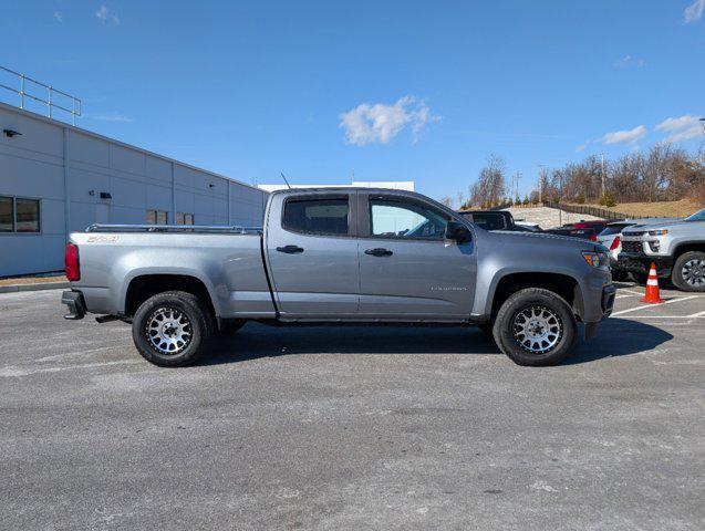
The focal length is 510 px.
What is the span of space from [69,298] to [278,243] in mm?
2325

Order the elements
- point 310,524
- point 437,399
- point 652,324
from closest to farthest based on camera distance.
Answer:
1. point 310,524
2. point 437,399
3. point 652,324

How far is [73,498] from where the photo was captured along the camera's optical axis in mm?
2893

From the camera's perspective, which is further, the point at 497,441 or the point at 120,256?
the point at 120,256

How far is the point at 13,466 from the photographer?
3293 millimetres

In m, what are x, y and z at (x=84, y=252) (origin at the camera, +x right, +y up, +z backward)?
(-2.87, 0.14, -5.50)

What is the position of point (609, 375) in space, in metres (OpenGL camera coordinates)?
(2.60, -1.12, -5.20)

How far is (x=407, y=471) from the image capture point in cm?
317

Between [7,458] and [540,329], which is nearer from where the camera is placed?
[7,458]

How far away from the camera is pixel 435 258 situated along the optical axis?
18.1 ft

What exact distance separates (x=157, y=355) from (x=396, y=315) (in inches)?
103

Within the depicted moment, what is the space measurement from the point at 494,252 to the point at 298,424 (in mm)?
2863

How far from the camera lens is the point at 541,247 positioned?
557cm

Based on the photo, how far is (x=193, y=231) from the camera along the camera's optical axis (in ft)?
18.7

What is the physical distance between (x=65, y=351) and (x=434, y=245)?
471 cm

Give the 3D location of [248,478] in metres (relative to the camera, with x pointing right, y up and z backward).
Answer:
(-0.63, -1.29, -3.11)

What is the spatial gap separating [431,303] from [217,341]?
10.1 feet

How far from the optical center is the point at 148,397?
459cm

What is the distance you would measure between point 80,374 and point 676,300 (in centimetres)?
1083

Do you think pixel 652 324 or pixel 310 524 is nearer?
pixel 310 524

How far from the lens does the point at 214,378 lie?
5156mm

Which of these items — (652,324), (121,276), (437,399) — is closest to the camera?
(437,399)

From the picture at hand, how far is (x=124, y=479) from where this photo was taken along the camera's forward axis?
10.2ft
